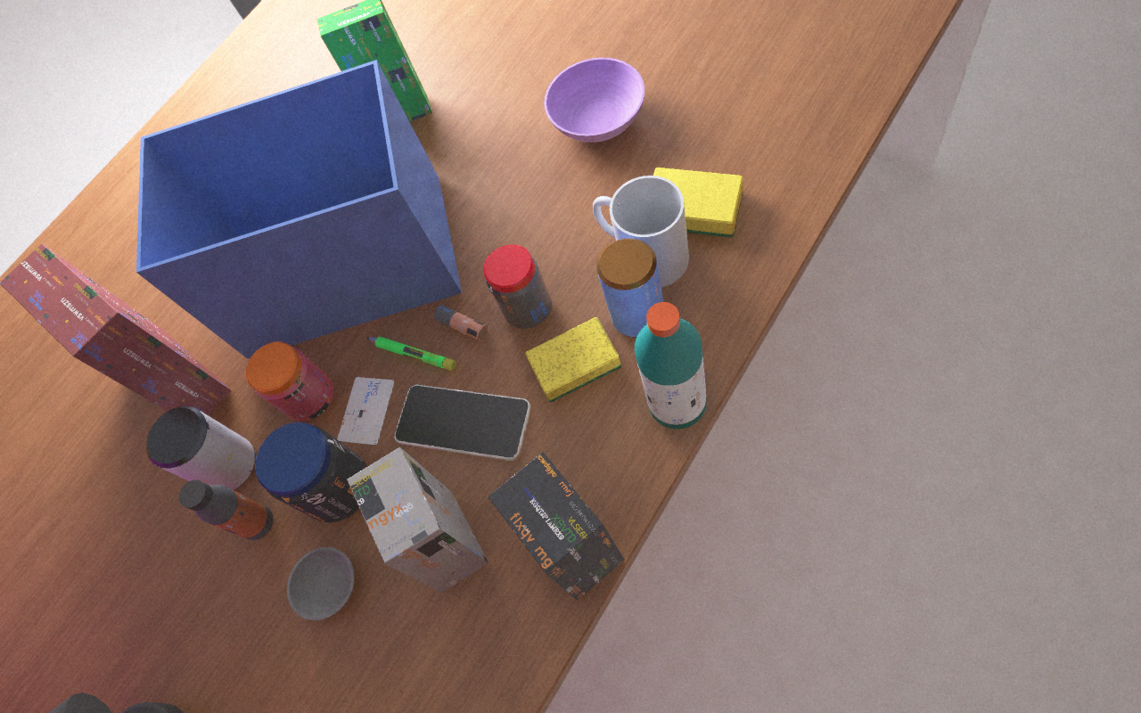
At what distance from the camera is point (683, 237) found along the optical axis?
0.922m

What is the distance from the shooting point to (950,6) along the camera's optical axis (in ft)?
3.557

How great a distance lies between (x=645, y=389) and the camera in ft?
2.736

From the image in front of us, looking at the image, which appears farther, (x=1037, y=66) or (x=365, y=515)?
(x=1037, y=66)

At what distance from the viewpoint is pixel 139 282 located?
1141 millimetres

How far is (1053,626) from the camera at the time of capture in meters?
1.270

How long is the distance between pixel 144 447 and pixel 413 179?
19.50 inches

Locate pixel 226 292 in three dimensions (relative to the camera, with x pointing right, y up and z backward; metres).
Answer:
(-0.399, 0.074, -0.919)

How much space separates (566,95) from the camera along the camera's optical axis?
1.117m

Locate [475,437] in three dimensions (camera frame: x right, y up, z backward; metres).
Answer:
(-0.112, -0.095, -0.929)

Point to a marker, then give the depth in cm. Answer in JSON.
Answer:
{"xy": [414, 353], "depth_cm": 98.8}

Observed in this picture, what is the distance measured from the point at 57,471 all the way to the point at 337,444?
44.2cm

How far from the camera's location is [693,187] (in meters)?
0.994

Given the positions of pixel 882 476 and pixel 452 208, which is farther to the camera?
pixel 882 476

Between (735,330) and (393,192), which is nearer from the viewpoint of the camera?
(393,192)

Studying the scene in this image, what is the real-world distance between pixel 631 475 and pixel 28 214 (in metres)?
2.040

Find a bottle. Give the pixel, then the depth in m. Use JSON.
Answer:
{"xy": [227, 509], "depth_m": 0.857}

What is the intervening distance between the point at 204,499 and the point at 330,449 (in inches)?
5.35

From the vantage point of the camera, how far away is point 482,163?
3.669 feet
